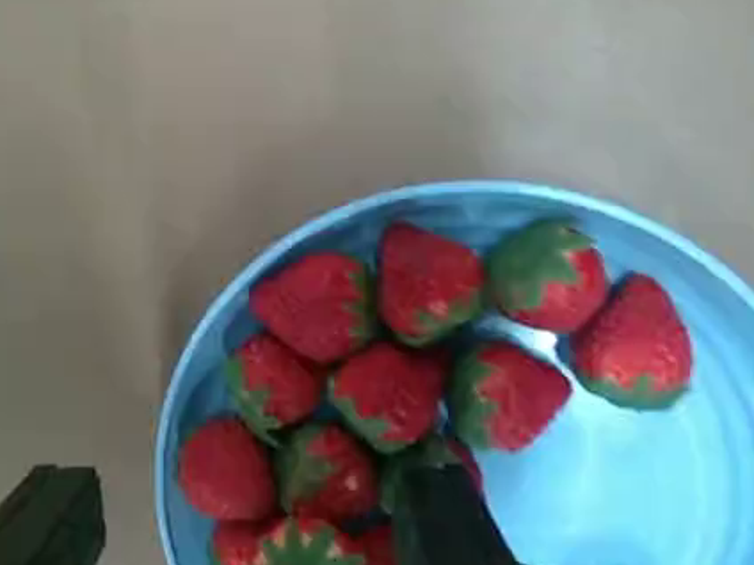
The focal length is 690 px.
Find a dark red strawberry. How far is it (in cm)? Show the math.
Location: (431, 276)
Edge pixels: (428, 342), (432, 234)
Span in the image = √((432 − 428)² + (342 − 234)²) = 108 px
Physical span ≈ 3.1 cm
Distance from the camera = focal length × physical span / span in the image = 690 × 3.1 / 108 = 19.8 cm
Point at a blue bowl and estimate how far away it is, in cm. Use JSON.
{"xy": [721, 498], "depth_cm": 20.4}
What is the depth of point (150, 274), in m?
0.241
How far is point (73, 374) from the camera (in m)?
0.254
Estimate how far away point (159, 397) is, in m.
0.248
